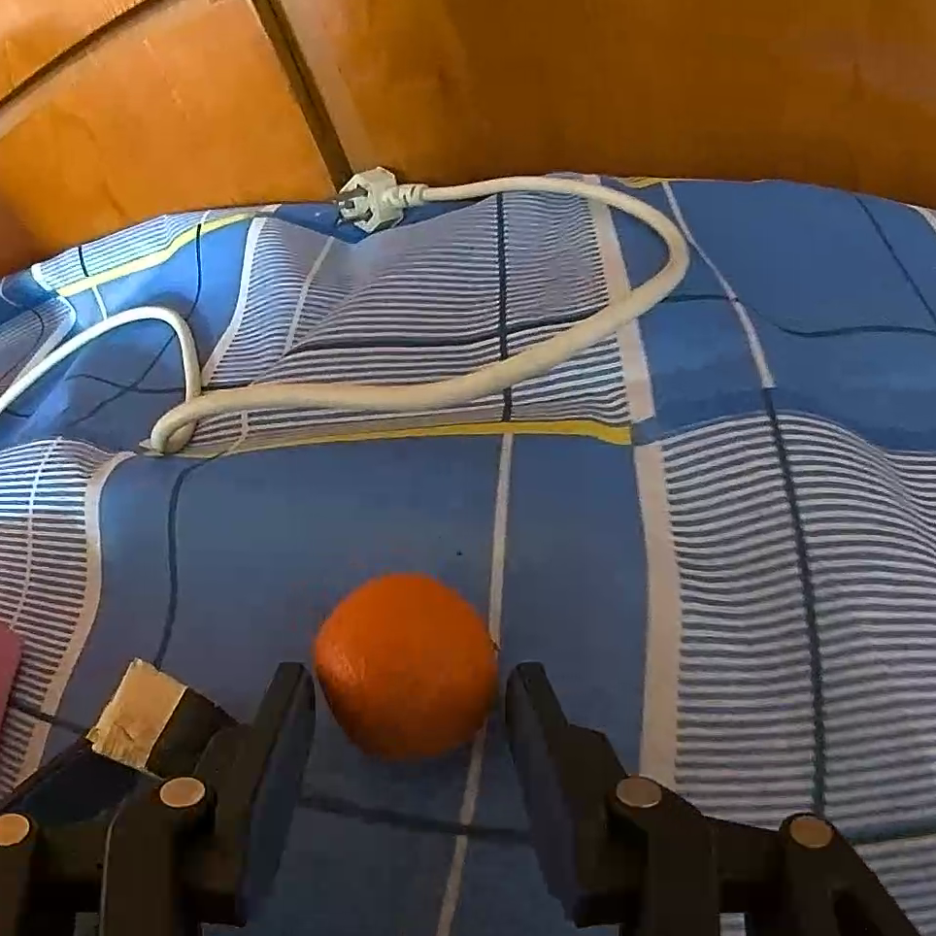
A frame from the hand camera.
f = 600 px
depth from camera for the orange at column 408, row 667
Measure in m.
Roughly 0.11 metres.
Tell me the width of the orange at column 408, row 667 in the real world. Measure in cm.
Roughly 4 centimetres.
